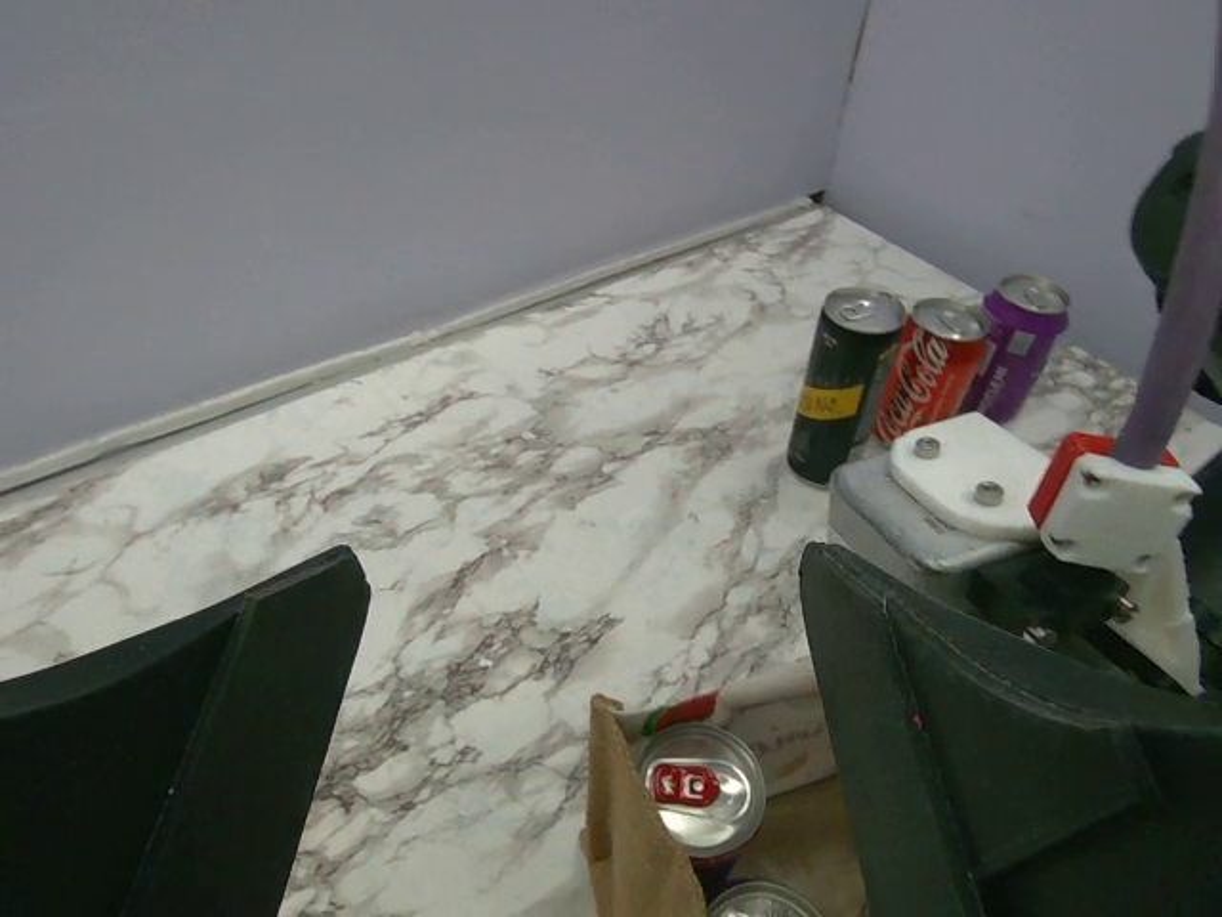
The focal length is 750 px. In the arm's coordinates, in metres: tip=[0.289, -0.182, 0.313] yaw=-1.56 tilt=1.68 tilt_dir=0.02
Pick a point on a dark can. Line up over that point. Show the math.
Dark can: pixel (701, 774)
Spot straight below the gripper: below the picture
Offset right in the picture ≈ 0.047 m
Offset up in the picture ≈ 0.031 m
Picture right, in the arm's axes = (cos(yaw), sin(yaw)) = (cos(-1.56), sin(-1.56)) = (0.011, -1.000)
Picture up, in the arm's axes = (-sin(yaw), cos(yaw)) = (1.000, 0.011)
Move = offset right × picture right + offset up × picture up = 0.047 × (0.011, -1.000) + 0.031 × (1.000, 0.011) = (0.032, -0.047) m
Target = tip + move = (0.289, -0.182) + (0.032, -0.047) = (0.321, -0.229) m
Length of the move = √(0.032² + (-0.047)²) = 0.057 m
Lined up before the move (within 0.02 m)? 0.057 ≥ 0.02, so no
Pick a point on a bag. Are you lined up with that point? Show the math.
Bag: pixel (804, 849)
Spot straight below the gripper: below the picture
Offset right in the picture ≈ 0.120 m
Offset up in the picture ≈ 0.048 m
Picture right, in the arm's axes = (cos(yaw), sin(yaw)) = (cos(-1.56), sin(-1.56)) = (0.011, -1.000)
Picture up, in the arm's axes = (-sin(yaw), cos(yaw)) = (1.000, 0.011)
Move = offset right × picture right + offset up × picture up = 0.120 × (0.011, -1.000) + 0.048 × (1.000, 0.011) = (0.049, -0.119) m
Target = tip + move = (0.289, -0.182) + (0.049, -0.119) = (0.338, -0.301) m
Length of the move = √(0.049² + (-0.119)²) = 0.129 m
Lined up (within 0.02 m)? 0.129 ≥ 0.02, so no
